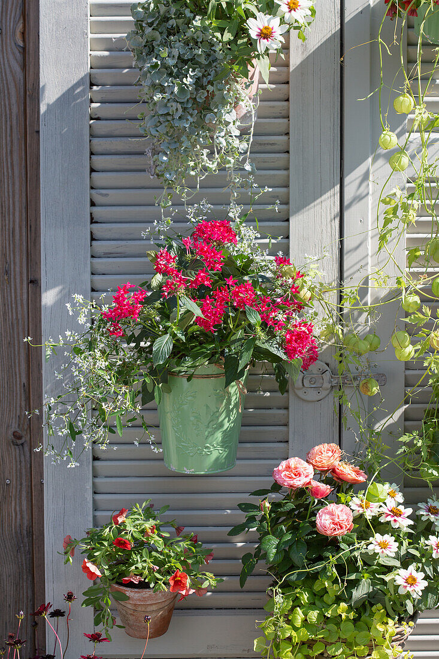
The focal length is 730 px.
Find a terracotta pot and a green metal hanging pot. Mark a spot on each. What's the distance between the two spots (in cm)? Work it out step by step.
Terracotta pot: at (145, 608), depth ≈ 121.7 cm
Green metal hanging pot: at (202, 421), depth ≈ 116.9 cm
Offset across the image ≈ 33.0 cm
Depth offset = 121.7 - 116.9 = 4.8 cm
Total distance = sqrt(offset across the image^2 + depth offset^2) = sqrt(33.0^2 + 4.8^2) = 33.3 cm
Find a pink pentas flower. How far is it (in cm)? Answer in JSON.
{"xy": [215, 232], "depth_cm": 113.9}
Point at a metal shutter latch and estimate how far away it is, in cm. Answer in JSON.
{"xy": [326, 381], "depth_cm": 133.6}
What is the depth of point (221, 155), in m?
1.247
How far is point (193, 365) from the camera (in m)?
1.137
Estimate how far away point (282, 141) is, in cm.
134.3
